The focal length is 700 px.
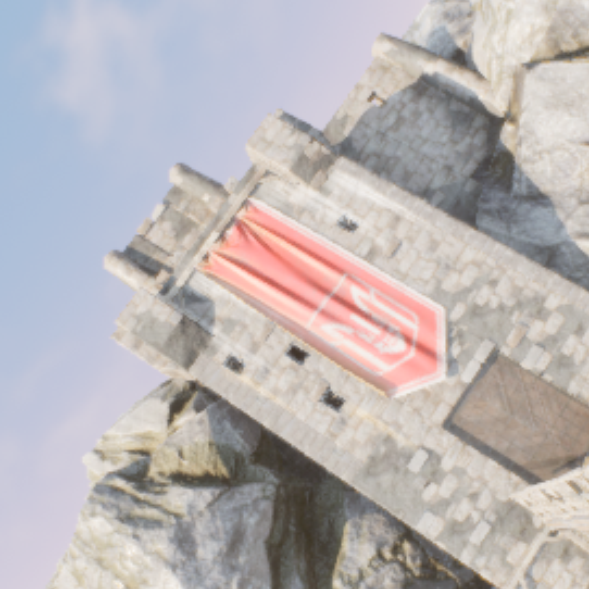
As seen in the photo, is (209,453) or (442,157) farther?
(442,157)

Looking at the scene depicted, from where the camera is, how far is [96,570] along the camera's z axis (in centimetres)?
2276

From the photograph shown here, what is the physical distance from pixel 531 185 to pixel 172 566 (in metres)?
17.6

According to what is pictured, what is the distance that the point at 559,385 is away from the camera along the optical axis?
2065cm

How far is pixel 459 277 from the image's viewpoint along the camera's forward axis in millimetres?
22313

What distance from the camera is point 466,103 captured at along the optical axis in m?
27.6

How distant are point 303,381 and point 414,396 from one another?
3530mm

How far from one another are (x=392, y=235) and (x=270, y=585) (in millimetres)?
11804

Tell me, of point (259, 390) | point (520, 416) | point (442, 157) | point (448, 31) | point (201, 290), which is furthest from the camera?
point (448, 31)

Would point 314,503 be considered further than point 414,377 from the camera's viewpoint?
Yes

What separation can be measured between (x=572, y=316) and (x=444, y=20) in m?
15.1

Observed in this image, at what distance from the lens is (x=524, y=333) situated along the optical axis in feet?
70.0

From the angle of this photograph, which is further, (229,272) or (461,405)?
(229,272)

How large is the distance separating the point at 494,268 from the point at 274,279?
7.08m

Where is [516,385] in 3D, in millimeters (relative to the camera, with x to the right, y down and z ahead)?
(6838, 2871, 21047)

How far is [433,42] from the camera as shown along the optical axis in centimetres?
3020

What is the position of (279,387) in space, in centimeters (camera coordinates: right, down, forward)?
(-46, 307, 2210)

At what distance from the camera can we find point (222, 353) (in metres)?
22.8

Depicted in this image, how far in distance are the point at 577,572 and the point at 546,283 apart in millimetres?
8670

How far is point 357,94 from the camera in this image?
2870cm

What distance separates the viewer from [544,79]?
24.5 m

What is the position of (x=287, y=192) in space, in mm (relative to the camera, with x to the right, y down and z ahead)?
(-187, -3386, 24360)

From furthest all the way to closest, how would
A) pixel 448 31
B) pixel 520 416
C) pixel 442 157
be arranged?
pixel 448 31 → pixel 442 157 → pixel 520 416
